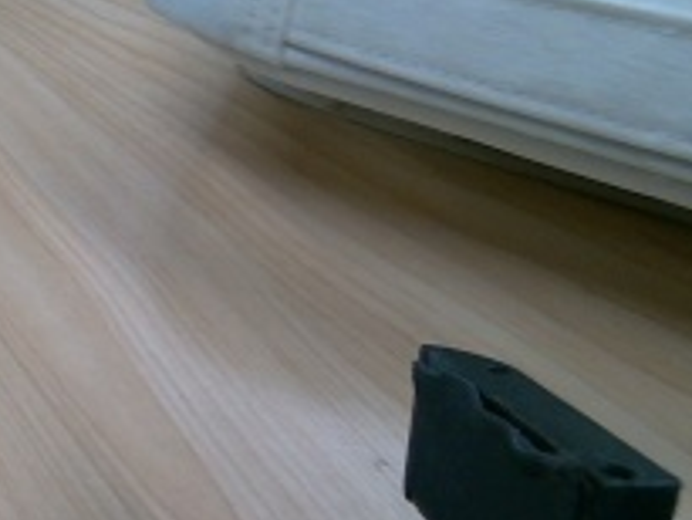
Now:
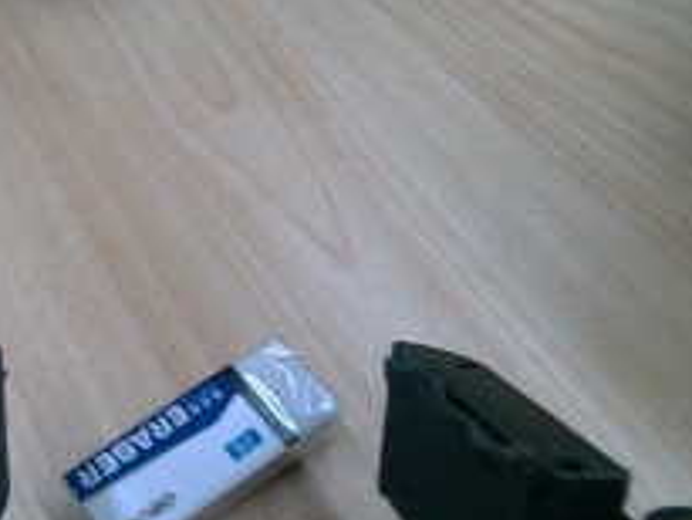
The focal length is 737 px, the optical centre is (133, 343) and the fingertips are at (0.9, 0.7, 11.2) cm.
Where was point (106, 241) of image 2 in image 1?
out of view
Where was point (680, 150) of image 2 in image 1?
[173, 111]
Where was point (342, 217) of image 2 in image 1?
out of view
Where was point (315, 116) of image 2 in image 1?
out of view
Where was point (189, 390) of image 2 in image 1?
out of view
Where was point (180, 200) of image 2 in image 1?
out of view
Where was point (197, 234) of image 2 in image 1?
out of view
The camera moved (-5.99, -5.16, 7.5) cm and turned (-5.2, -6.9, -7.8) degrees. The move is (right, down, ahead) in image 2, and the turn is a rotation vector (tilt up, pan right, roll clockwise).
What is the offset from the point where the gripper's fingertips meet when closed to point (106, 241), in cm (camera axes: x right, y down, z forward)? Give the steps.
Match in image 1: out of view, so can't triangulate
Depth ≈ 15.1 cm
Right of the camera = (x − centre x) × depth / focal length = (106 − 133) × 15.1 / 737 = -0.6 cm
Down from the camera = (y − centre y) × depth / focal length = (241 − 343) × 15.1 / 737 = -2.1 cm
From the fingertips = (right, down, depth) − fingertips = (-0.6, -2.1, 15.1) − (0.9, 0.7, 11.2) = (-1.5, -2.8, 3.9) cm
Would closing now pinch that exact spot? no
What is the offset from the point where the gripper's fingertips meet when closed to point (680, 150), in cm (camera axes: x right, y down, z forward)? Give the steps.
Match in image 1: (173, 111)
Lens distortion: small
Corrected for the turn = (173, 111) rotated by (5.2, 6.9, 7.8) degrees = (303, 45)
Shift in x = 303 − 680 = -377 px
Pixels from centre = 303 − 133 = 170 px
Depth = (focal length × move right − pixels from centre × move ahead) / shift = (737 × (-5.99) − 170 × 7.5) / (-377) = (-4414.63 − 1275) / (-377) = -5689.63 / (-377) = 15.1 cm
Right of the camera = (x − centre x) × depth / focal length = (680 − 133) × 15.1 / 737 = 11.2 cm
Down from the camera = (y − centre y) × depth / focal length = (150 − 343) × 15.1 / 737 = -4.0 cm
From the fingertips = (right, down, depth) − fingertips = (11.2, -4.0, 15.1) − (0.9, 0.7, 11.2) = (10.3, -4.7, 3.9) cm
Would closing now pinch that exact spot? no
